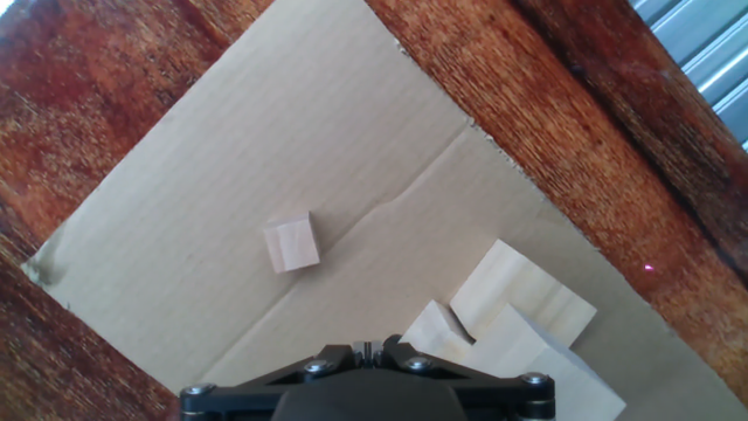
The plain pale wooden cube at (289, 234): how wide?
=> 3.0 cm
